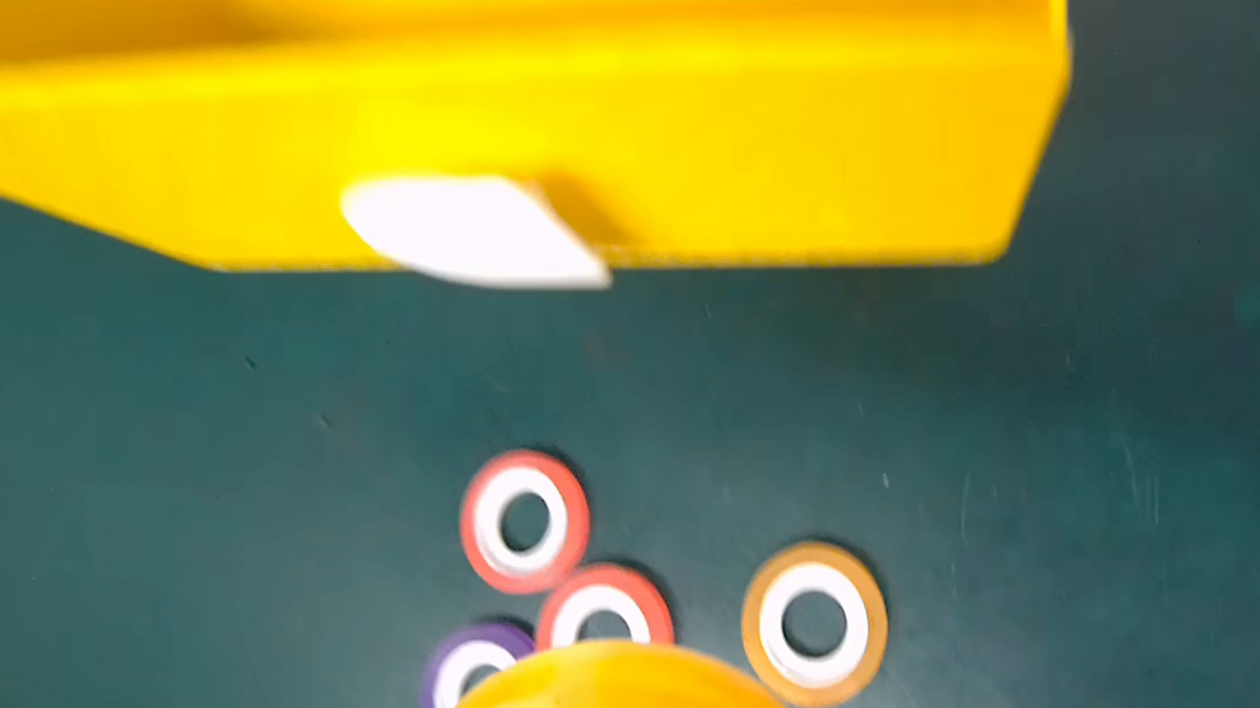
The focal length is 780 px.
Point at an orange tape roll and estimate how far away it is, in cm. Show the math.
Position in the image: (812, 567)
Edges: (743, 625), (886, 625)
Span in pixels = 886 − 743 = 143 px
Actual span ≈ 5.4 cm
Distance from the camera = focal length × actual span / span in pixels = 780 × 5.4 / 143 = 29.5 cm
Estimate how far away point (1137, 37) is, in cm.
30.9
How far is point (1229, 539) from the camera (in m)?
0.278
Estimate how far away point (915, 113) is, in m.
0.117
